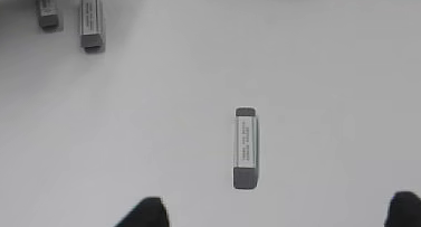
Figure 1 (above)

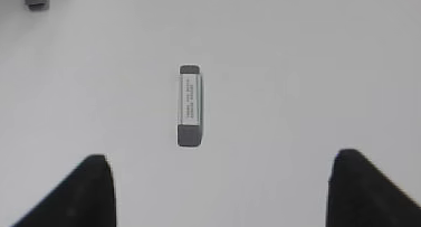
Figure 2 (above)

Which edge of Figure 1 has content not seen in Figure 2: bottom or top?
Top.
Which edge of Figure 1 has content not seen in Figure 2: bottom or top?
Top.
